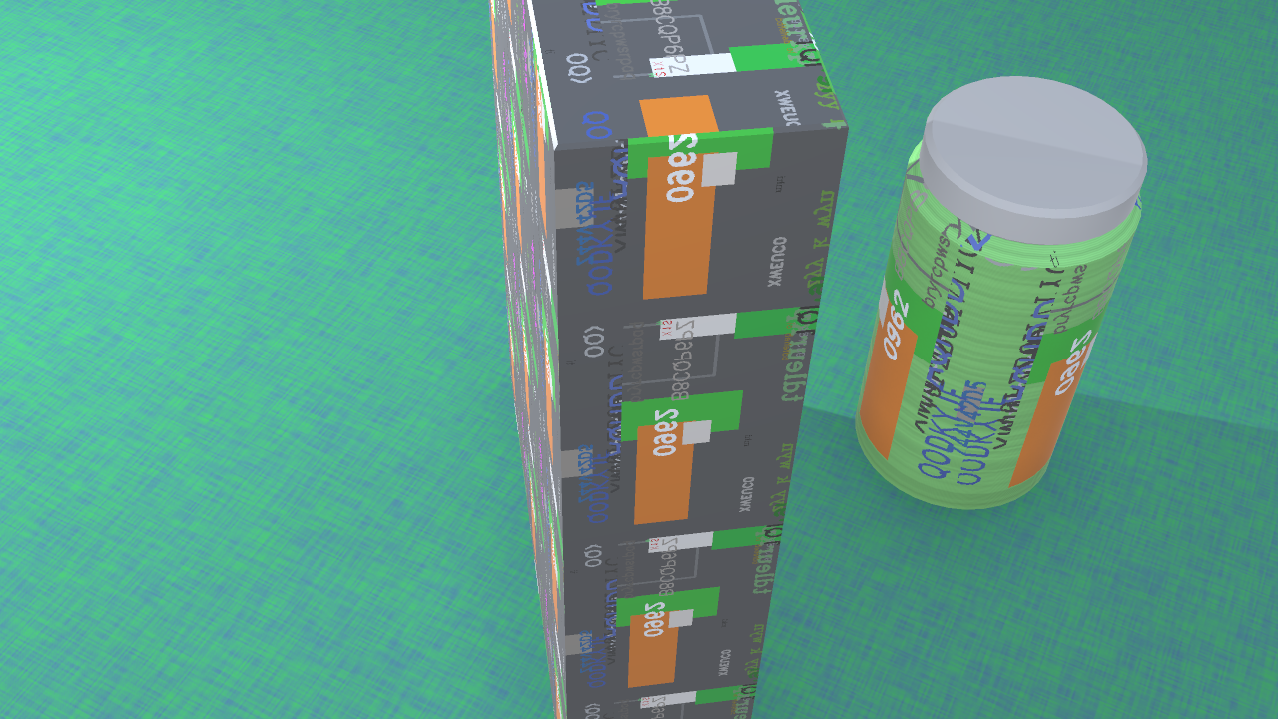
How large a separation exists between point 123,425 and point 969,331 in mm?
329

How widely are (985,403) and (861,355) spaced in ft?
0.362

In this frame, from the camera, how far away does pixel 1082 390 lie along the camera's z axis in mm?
602

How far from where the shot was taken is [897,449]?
0.545 meters

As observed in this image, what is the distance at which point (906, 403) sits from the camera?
527 millimetres

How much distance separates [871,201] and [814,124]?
0.420m

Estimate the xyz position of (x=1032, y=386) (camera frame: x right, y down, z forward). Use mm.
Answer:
(135, 9, 502)

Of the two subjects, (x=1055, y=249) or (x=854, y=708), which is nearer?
(x=1055, y=249)

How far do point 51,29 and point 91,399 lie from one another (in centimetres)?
26.5

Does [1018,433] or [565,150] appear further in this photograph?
[1018,433]

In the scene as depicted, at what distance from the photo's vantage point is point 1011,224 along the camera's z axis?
452mm

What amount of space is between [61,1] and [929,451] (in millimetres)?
524

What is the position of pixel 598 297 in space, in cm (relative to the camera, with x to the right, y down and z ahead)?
(-0.8, -1.2, 29.1)

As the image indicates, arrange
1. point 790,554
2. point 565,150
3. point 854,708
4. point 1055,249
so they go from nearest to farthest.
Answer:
point 565,150
point 1055,249
point 854,708
point 790,554

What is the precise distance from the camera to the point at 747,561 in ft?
1.209

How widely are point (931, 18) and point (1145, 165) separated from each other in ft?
1.109

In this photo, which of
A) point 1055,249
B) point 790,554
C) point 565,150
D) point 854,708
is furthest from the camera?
point 790,554

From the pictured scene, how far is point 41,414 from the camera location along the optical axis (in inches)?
22.83

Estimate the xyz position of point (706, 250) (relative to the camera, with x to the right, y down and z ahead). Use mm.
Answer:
(13, -21, 286)

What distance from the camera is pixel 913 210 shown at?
48.0 cm

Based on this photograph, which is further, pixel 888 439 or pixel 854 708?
pixel 888 439

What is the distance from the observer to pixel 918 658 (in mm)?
515

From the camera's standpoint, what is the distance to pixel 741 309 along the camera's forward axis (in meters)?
0.300
